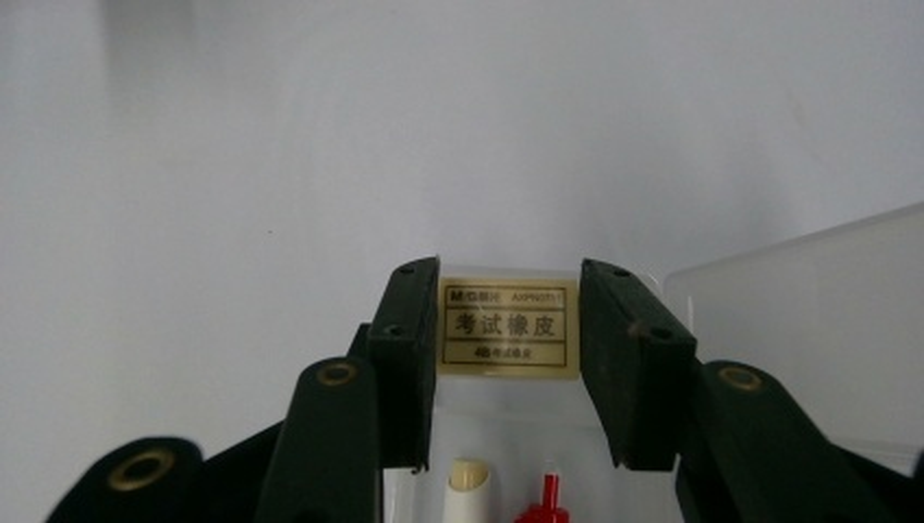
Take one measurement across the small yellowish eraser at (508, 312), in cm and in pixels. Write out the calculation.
Physical span ≈ 1.9 cm
Edge pixels: (508, 374), (509, 279)
Apparent span = √((509 - 508)² + (374 - 279)²) = 95 px
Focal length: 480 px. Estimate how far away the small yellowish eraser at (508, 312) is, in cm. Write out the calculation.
Distance from the camera = focal length × physical span / apparent span = 480 × 1.9 / 95 = 9.6 cm
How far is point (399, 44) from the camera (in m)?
0.193
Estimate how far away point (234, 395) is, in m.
0.158
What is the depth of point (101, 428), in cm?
15.8
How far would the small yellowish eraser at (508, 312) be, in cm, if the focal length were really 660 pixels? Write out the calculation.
Distance from the camera = focal length × physical span / apparent span = 660 × 1.9 / 95 = 13.2 cm
